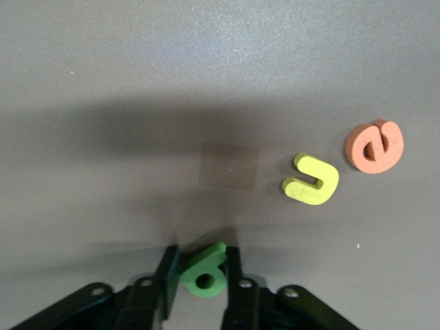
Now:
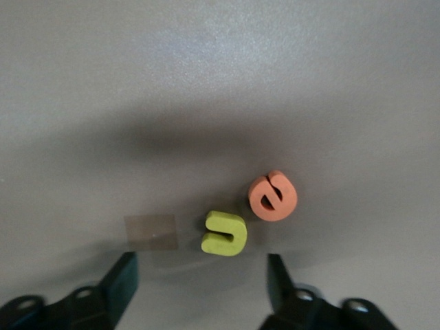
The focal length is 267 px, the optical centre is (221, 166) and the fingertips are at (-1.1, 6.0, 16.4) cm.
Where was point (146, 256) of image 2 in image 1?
[215, 193]
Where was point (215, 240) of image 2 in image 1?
[301, 184]
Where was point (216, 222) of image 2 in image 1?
[309, 163]
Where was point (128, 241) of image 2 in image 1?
[199, 172]
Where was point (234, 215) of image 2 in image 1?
[326, 162]
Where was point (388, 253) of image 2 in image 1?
out of view
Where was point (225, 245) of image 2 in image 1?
[311, 192]
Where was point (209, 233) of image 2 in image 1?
[293, 177]
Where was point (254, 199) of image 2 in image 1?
[357, 145]
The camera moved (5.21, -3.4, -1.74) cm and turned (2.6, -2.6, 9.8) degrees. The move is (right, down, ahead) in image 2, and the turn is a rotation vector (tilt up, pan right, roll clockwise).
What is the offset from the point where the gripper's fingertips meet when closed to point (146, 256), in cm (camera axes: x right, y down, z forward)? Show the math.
Same point in image 1: (215, 193)
Lens distortion: small
Without the rotation = (215, 193) rotated by (-2.6, 2.6, -9.8) degrees = (233, 205)
Disparity in x = 233 - 146 = 87 px
Pixels from centre = 233 - 221 = 12 px
Depth = (focal length * move right - pixels from centre * move ahead) / disparity = (267 * 5.21 - 12 * (-1.74)) / 87 = (1391.07 - (-20.88)) / 87 = 1411.95 / 87 = 16.2 cm
Right of the camera = (x - centre x) * depth / focal length = (146 - 221) * 16.2 / 267 = -4.6 cm
Down from the camera = (y - centre y) * depth / focal length = (256 - 166) * 16.2 / 267 = 5.5 cm
Offset = (right, down, depth) - fingertips = (-4.6, 5.5, 16.2) - (-1.1, 6.0, 16.4) = (-3.5, -0.5, -0.2) cm
Between the fingers? maybe
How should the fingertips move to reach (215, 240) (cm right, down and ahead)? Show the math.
Same point in image 1: (301, 184)
Lens distortion: small
Without the rotation = (301, 184) rotated by (-2.6, 2.6, -9.8) degrees = (318, 181)
Disparity in x = 318 - 215 = 103 px
Pixels from centre = 318 - 221 = 97 px
Depth = (focal length * move right - pixels from centre * move ahead) / disparity = (267 * 5.21 - 97 * (-1.74)) / 103 = (1391.07 - (-168.78)) / 103 = 1559.85 / 103 = 15.1 cm
Right of the camera = (x - centre x) * depth / focal length = (215 - 221) * 15.1 / 267 = -0.3 cm
Down from the camera = (y - centre y) * depth / focal length = (240 - 166) * 15.1 / 267 = 4.2 cm
Offset = (right, down, depth) - fingertips = (-0.3, 4.2, 15.1) - (-1.1, 6.0, 16.4) = (0.8, -1.8, -1.3) cm
Between the fingers? no
